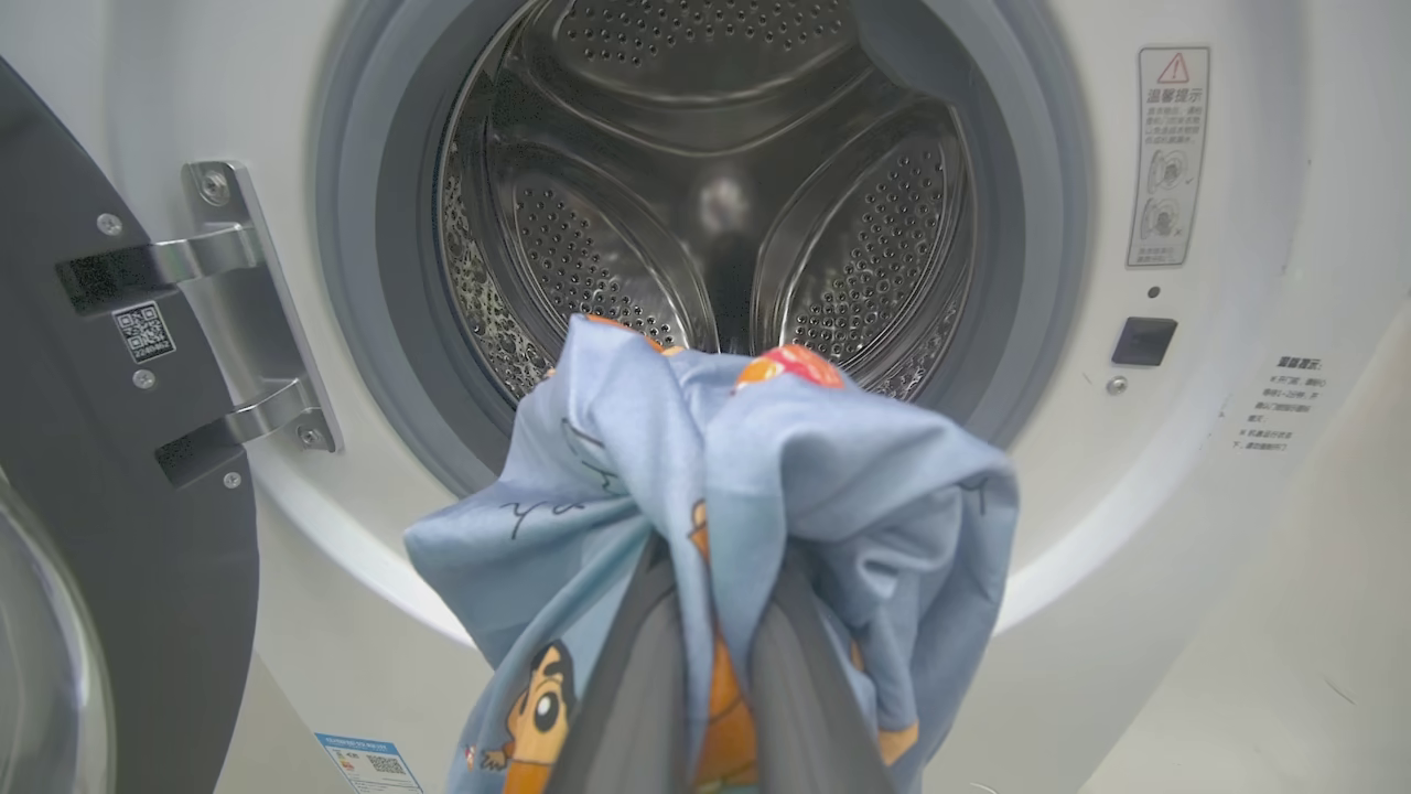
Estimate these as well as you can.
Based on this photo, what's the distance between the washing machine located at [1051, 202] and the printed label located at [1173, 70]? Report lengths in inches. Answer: 2.2 in
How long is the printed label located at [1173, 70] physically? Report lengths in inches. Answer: 3.1 in
